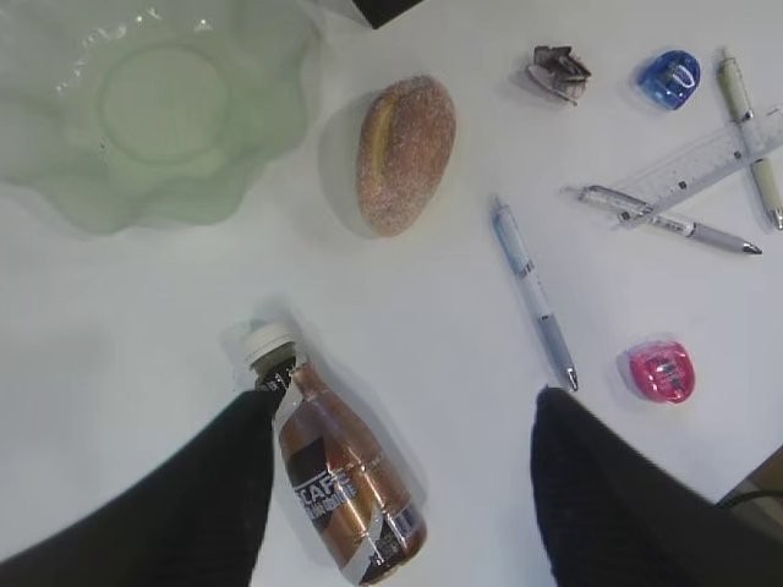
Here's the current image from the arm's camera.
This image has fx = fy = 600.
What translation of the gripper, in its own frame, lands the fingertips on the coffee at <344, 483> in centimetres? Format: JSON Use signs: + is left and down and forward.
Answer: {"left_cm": 3.1, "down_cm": 16.6, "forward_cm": 18.2}
